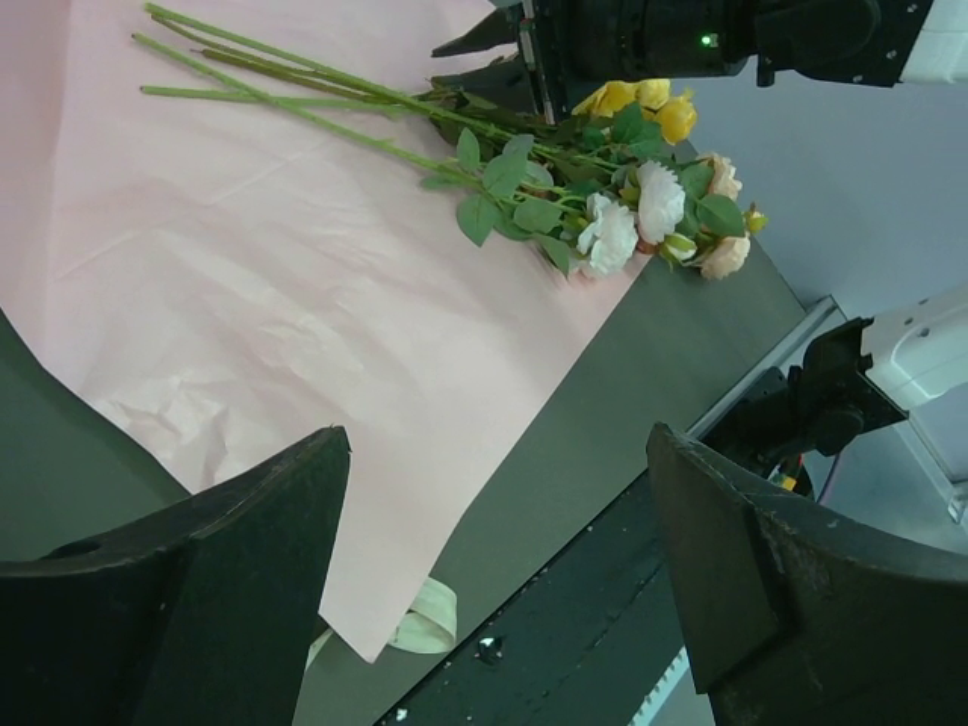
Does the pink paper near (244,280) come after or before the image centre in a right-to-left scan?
After.
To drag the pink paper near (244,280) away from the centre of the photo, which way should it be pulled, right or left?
Left.
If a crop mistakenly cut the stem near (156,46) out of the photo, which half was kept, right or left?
Right.
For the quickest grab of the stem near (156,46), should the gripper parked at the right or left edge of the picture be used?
Left.
